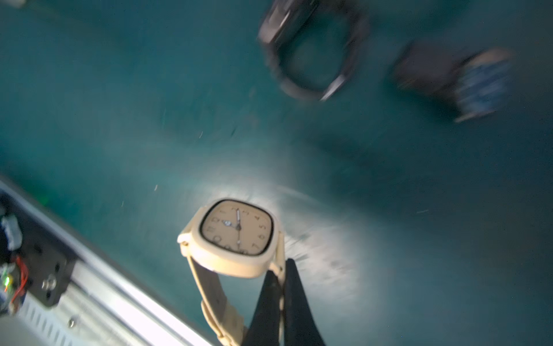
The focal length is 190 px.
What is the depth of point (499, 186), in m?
0.142
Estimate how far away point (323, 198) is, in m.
0.167
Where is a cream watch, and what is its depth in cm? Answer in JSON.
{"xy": [231, 239], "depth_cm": 7.7}
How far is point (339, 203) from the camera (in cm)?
16.5
